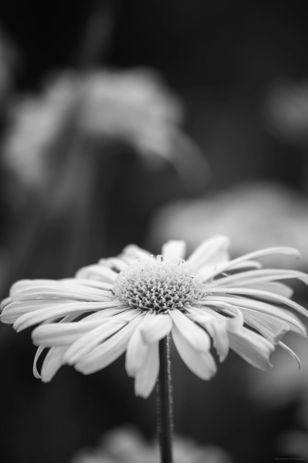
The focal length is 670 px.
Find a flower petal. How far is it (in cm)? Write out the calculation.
Location: (59, 312)
Edges: (13, 325), (122, 303)
Span in the image = √((122 - 13)² + (325 - 303)²) = 111 px
Physical span ≈ 2.4 cm
Distance from the camera = focal length × physical span / span in the image = 670 × 2.4 / 111 = 14.5 cm
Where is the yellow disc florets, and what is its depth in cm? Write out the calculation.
Location: (159, 285)
Edges: (114, 285), (203, 285)
Span in the image = 203 - 114 = 89 px
Physical span ≈ 2.2 cm
Distance from the camera = focal length × physical span / span in the image = 670 × 2.2 / 89 = 16.6 cm
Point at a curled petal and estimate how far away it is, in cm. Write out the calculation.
Location: (108, 349)
Edges: (82, 372), (142, 317)
Span in the image = √((142 - 82)² + (372 - 317)²) = 81 px
Physical span ≈ 1.7 cm
Distance from the camera = focal length × physical span / span in the image = 670 × 1.7 / 81 = 14.1 cm
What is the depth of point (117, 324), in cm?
14.6
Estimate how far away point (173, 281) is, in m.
0.17
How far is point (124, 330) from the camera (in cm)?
14.4
